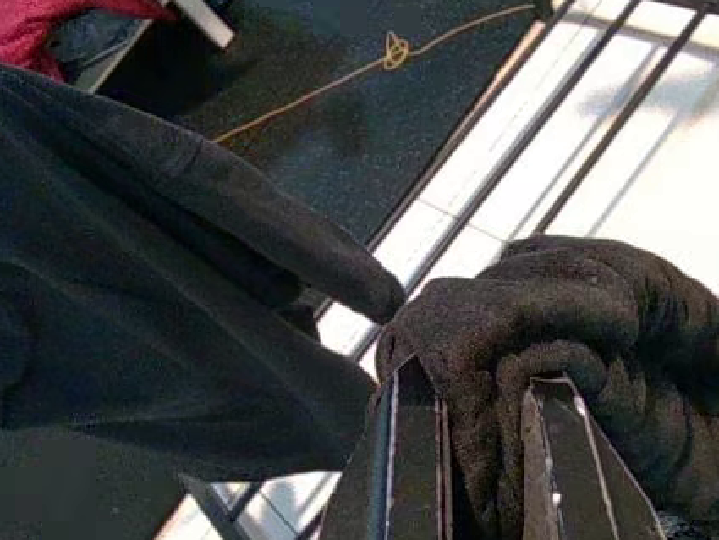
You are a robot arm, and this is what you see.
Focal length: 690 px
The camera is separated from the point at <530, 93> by 1159 mm.
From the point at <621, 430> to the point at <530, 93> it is 1137 mm.
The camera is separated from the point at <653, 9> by 1096 mm.
